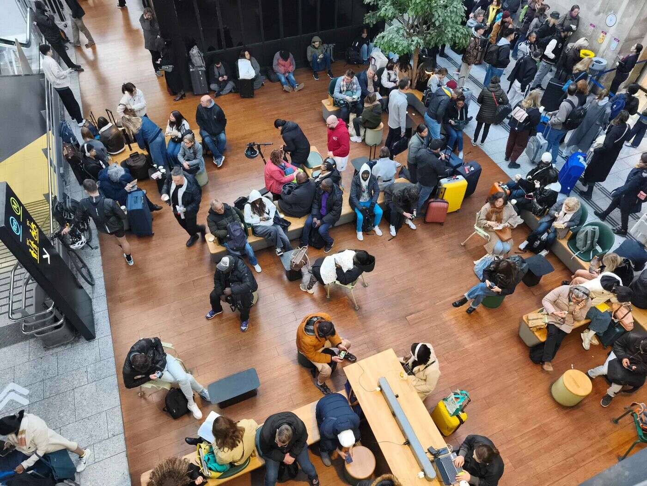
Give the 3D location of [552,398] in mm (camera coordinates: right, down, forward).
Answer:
(3255, 2211, 6078)

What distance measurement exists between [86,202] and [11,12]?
7.95 m

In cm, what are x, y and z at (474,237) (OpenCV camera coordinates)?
(285, -11, 806)

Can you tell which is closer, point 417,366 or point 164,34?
point 417,366

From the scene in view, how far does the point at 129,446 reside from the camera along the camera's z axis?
18.4ft

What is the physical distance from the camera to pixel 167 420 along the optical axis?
5.83 m

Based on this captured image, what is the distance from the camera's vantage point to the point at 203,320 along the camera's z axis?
6.87 metres

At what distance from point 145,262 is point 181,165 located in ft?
6.37

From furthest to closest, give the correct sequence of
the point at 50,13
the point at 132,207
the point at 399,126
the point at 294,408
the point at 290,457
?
1. the point at 50,13
2. the point at 399,126
3. the point at 132,207
4. the point at 294,408
5. the point at 290,457

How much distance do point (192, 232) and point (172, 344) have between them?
214cm

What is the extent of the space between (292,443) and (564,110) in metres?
8.13

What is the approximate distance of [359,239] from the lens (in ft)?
26.3

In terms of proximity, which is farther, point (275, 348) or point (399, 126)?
point (399, 126)

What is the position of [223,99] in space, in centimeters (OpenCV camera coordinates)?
(-265, -378, 1131)

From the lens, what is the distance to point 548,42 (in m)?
10.9

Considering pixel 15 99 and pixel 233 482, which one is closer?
pixel 233 482

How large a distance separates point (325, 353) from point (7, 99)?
8.36 metres

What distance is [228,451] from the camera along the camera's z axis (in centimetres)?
455

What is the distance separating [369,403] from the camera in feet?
17.1

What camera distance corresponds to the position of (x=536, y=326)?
20.6ft

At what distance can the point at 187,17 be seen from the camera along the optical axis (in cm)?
1030

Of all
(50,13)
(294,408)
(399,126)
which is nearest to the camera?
(294,408)

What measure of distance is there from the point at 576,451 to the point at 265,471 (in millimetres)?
4056
